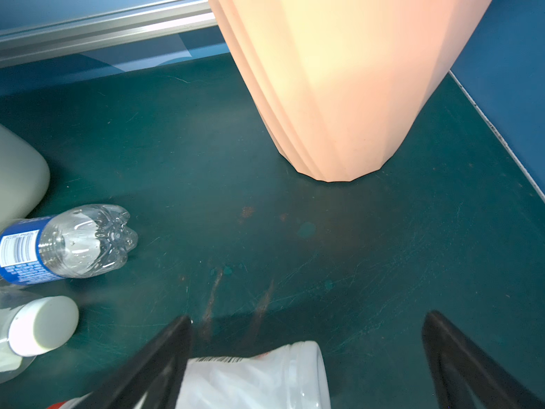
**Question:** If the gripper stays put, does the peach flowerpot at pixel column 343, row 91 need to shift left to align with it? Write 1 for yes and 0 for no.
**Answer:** 1

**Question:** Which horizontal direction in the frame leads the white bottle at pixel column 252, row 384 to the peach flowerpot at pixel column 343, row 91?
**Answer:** right

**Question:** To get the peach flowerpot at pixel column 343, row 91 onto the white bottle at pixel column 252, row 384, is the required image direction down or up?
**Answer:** down

